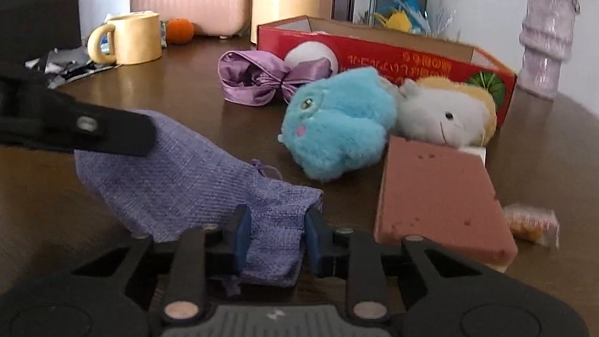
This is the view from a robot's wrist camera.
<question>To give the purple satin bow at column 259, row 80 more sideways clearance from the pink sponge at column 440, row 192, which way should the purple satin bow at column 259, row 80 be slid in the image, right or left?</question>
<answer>Left.</answer>
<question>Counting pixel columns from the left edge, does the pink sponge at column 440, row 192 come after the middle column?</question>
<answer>Yes.</answer>
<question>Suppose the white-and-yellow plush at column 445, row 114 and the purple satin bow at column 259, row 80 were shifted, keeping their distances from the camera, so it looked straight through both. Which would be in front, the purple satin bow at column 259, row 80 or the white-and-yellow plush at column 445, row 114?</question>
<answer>The white-and-yellow plush.</answer>
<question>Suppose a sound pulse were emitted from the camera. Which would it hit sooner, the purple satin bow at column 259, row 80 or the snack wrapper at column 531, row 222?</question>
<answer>The snack wrapper.</answer>
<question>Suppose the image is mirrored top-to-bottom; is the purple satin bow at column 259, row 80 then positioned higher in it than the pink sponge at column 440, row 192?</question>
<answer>No.</answer>
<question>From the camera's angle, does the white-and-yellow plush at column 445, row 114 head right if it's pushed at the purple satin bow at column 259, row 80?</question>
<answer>No.</answer>
